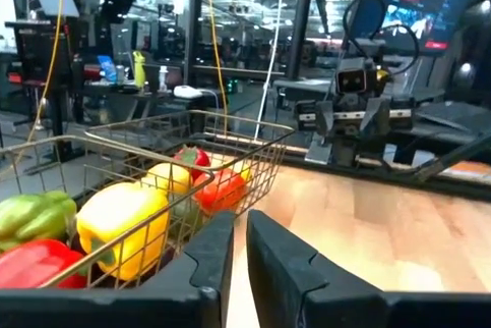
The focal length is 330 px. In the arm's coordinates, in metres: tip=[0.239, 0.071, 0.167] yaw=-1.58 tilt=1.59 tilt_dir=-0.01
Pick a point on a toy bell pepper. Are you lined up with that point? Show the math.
Toy bell pepper: pixel (29, 217)
Spot straight below the gripper: below the image
Error right in the image ≈ -0.167 m
Error up in the image ≈ 0.170 m
Image right, in the arm's axes = (cos(yaw), sin(yaw)) = (cos(-1.58), sin(-1.58)) = (-0.009, -1.000)
Image up, in the arm's axes = (-sin(yaw), cos(yaw)) = (1.000, -0.009)
Move = error right × image right + error up × image up = -0.167 × (-0.009, -1.000) + 0.170 × (1.000, -0.009) = (0.172, 0.165) m
Target = tip + move = (0.239, 0.071) + (0.172, 0.165) = (0.411, 0.236) m
Distance to move = √(0.172² + 0.165²) = 0.238 m
Lined up (within 0.02 m)? 0.238 ≥ 0.02, so no
